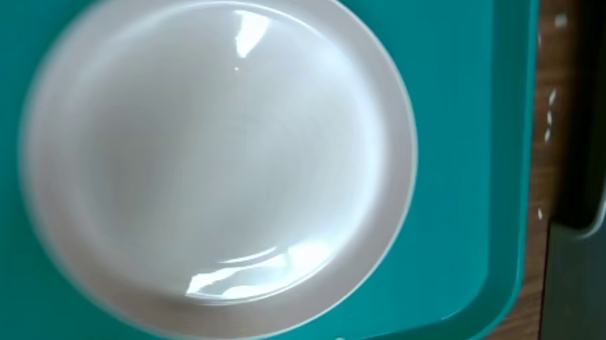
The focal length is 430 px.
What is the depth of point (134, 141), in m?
0.214
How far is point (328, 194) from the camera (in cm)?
24.0
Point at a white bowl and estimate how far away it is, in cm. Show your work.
Position in the image: (221, 154)
Endpoints: (23, 159), (416, 159)
Span in pixels = 416 − 23 = 393 px
Real span ≈ 20.1 cm
Depth = focal length × real span ÷ span in pixels = 430 × 20.1 ÷ 393 = 22.0 cm
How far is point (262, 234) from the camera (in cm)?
24.3
